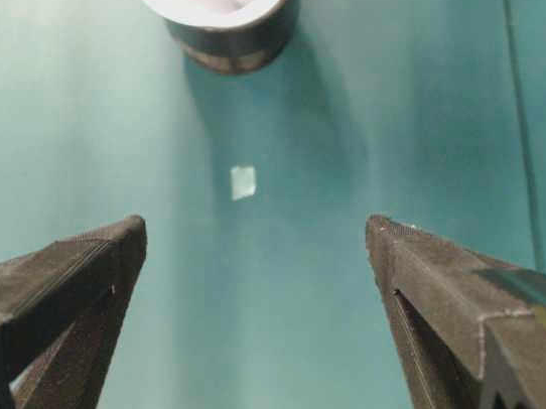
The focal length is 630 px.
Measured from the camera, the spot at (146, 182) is 34 centimetres away.
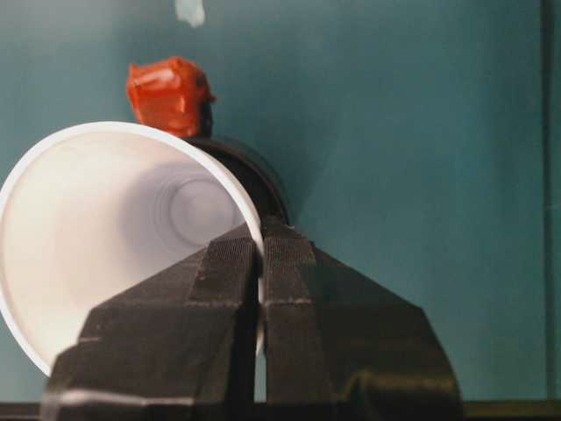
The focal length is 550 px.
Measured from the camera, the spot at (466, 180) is 24 centimetres away.
